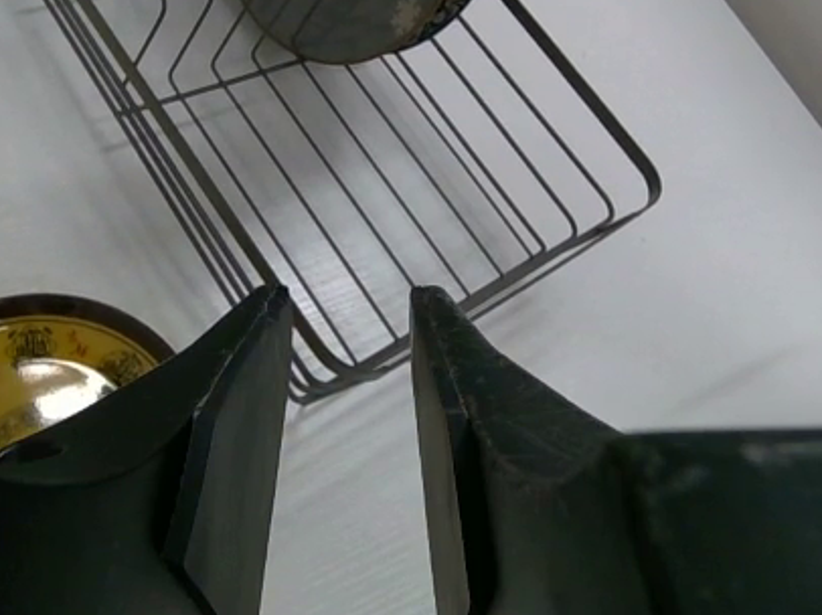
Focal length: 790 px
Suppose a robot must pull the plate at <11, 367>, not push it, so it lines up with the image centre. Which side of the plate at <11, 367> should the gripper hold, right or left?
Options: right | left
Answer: right
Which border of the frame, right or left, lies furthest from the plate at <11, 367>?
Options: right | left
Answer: right
